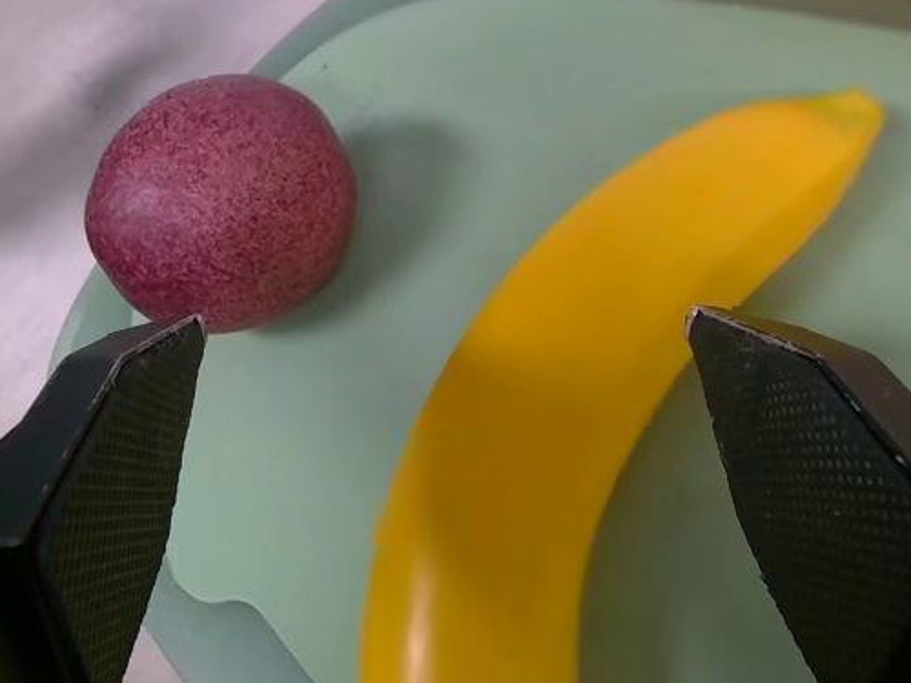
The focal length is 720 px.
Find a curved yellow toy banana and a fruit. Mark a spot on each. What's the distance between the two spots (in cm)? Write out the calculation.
Curved yellow toy banana: pixel (571, 356), depth ≈ 12.5 cm
Fruit: pixel (219, 219), depth ≈ 15.6 cm
Offset across the image ≈ 7.3 cm
Depth offset = 15.6 - 12.5 = 3.1 cm
Straight-line distance = √(offset across the image² + depth offset²) = √(7.3² + 3.1²) = 7.9 cm
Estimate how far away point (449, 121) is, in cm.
19.8
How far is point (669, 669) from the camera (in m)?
0.117
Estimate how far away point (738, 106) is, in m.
0.155
